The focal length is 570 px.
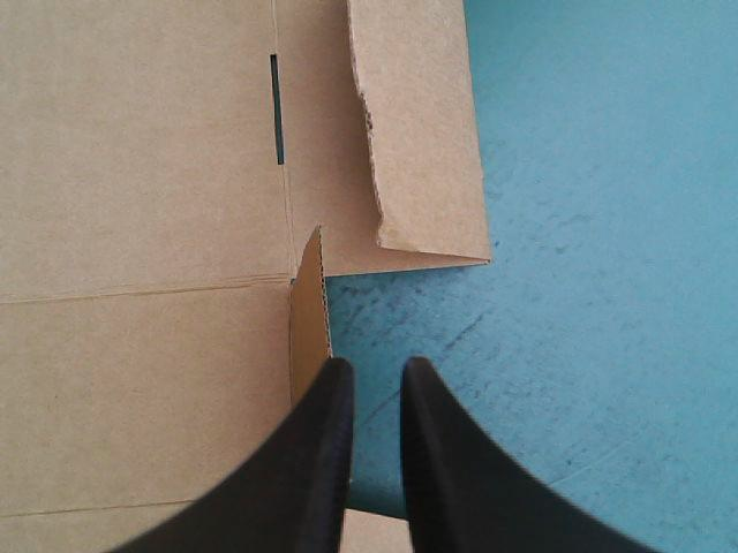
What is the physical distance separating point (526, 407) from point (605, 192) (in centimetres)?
12.1

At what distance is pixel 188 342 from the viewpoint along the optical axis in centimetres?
28.5

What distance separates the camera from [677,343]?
294mm

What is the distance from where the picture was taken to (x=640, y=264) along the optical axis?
0.300m

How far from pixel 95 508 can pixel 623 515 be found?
253mm

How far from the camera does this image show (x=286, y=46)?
0.311 meters

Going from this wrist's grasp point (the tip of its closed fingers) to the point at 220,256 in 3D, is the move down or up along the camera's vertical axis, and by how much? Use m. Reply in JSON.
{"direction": "up", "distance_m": 0.029}

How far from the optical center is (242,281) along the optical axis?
0.958 ft

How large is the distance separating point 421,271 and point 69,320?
17.8 centimetres

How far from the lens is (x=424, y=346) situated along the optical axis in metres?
0.291

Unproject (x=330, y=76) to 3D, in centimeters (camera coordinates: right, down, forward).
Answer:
(-2.0, -9.4, 31.0)

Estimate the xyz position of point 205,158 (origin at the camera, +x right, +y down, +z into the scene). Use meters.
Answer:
(-0.085, -0.048, 0.301)

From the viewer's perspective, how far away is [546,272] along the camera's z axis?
29.8 centimetres

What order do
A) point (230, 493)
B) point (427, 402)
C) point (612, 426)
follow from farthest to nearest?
1. point (612, 426)
2. point (427, 402)
3. point (230, 493)

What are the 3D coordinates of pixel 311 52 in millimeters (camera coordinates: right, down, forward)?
(-31, -108, 311)

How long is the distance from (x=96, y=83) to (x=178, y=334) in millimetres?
141

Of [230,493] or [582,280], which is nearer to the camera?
[230,493]

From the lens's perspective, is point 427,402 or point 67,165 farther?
point 67,165

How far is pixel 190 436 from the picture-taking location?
0.278 m

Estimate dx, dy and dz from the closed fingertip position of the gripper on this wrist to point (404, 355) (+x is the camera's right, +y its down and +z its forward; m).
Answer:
(0.017, 0.022, 0.168)

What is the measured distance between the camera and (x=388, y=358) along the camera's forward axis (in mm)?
290

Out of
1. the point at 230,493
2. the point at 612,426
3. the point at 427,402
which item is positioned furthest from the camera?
the point at 612,426

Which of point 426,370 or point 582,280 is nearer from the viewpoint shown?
point 426,370

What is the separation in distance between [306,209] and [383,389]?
10.1 centimetres

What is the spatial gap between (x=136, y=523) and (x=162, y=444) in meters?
0.036

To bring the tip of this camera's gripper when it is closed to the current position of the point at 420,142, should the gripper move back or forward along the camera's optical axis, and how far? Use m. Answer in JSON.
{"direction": "forward", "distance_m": 0.128}

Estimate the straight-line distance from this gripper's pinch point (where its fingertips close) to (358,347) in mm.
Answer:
169
